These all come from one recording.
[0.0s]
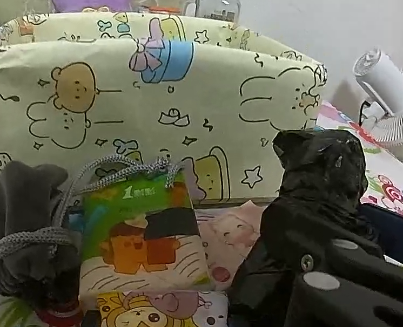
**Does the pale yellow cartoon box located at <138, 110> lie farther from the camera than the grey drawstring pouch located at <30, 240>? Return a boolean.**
True

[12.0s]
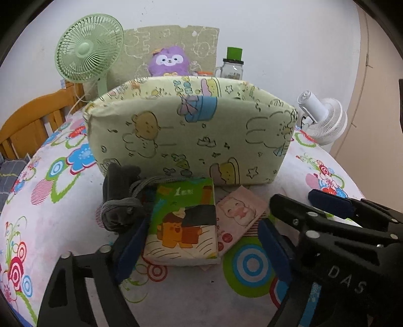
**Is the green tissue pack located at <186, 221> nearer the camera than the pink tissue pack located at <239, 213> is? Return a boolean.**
True

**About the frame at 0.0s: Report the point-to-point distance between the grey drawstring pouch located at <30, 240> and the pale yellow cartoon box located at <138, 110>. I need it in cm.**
7.9 cm

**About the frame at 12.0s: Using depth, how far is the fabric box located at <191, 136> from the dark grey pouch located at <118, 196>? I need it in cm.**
7.5 cm

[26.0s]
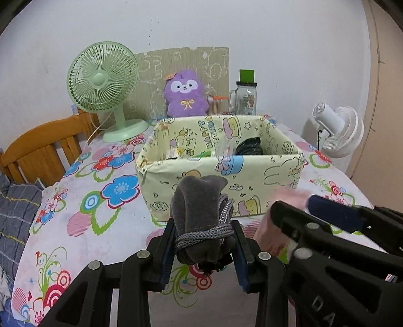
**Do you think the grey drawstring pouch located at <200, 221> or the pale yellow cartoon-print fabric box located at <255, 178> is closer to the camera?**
The grey drawstring pouch

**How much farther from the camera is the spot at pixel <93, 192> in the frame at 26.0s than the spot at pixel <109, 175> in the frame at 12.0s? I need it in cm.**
17.3 cm

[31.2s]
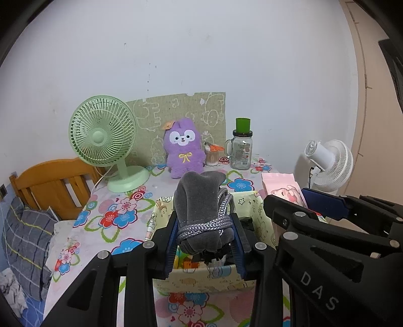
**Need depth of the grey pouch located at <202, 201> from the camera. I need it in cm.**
9.0 cm

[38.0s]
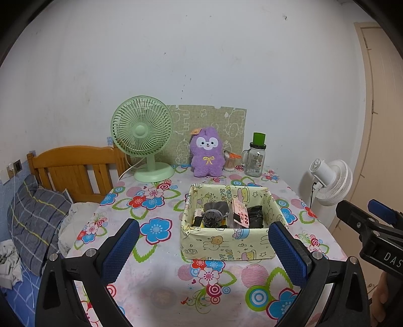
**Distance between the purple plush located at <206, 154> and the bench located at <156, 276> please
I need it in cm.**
48.9 cm

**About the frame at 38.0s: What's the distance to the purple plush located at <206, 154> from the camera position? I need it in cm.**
62.7 cm

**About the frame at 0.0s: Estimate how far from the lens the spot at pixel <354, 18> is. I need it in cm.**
76.9 cm

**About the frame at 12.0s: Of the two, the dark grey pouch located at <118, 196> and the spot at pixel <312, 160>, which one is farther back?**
The spot at pixel <312, 160>

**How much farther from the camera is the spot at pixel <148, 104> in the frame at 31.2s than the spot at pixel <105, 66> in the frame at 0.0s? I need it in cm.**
39.6 cm

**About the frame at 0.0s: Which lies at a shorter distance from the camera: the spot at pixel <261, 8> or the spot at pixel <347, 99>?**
The spot at pixel <261, 8>

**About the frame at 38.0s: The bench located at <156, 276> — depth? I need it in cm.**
24.6 cm

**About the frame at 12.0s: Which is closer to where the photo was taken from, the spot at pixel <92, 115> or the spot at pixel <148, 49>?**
The spot at pixel <92, 115>

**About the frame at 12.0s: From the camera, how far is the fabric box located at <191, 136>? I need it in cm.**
12.2 cm

